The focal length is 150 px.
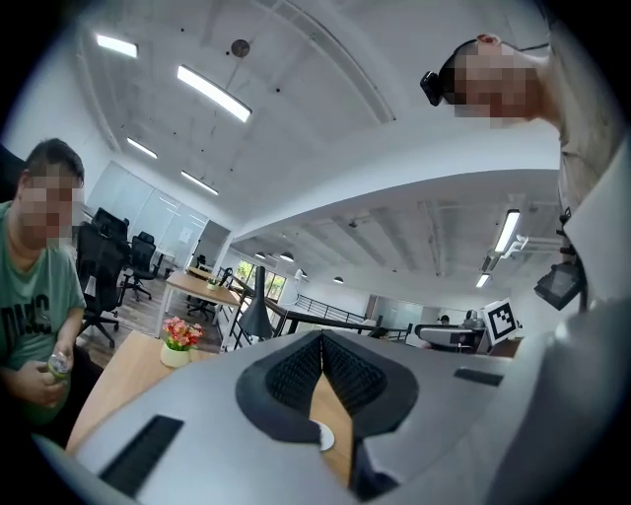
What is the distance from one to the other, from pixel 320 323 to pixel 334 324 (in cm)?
26.1

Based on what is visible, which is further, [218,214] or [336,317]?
[336,317]

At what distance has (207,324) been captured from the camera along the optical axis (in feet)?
7.227

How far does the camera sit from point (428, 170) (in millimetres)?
830

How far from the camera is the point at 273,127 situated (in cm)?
220.3

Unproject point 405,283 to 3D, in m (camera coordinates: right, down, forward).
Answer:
(3.526, 1.192, 5.349)

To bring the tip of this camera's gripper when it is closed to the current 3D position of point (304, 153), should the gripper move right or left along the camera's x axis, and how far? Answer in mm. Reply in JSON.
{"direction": "left", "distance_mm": 259}

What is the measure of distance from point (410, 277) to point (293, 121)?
6.148m

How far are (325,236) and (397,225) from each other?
2.461 m

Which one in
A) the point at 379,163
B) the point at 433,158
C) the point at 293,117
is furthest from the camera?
the point at 293,117

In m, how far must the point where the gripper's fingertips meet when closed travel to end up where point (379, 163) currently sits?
1.630

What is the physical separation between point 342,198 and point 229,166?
4022 mm

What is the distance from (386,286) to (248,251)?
6142 mm

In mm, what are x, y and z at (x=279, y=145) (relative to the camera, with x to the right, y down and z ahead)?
(-753, -2184, 2567)

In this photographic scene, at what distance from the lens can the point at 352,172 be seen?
1548 mm

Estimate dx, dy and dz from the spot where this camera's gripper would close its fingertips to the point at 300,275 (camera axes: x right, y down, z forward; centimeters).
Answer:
(-18.1, 17.6, 141.5)

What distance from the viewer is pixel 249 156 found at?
304.0 centimetres

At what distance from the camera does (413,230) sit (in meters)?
3.208

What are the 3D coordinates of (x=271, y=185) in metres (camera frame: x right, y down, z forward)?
(-1.283, -1.923, 3.909)

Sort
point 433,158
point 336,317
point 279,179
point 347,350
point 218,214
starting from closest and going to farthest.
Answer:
point 347,350
point 433,158
point 279,179
point 218,214
point 336,317

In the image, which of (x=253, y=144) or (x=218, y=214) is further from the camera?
(x=218, y=214)

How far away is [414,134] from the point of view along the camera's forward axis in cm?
110.2

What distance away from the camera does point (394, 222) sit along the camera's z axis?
3.251 meters

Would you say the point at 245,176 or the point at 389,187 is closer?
the point at 389,187

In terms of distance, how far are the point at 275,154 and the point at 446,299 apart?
22.811ft

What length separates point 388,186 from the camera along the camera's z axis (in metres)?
1.024

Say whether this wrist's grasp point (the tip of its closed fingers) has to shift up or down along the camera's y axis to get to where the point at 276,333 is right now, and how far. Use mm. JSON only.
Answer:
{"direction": "down", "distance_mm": 708}
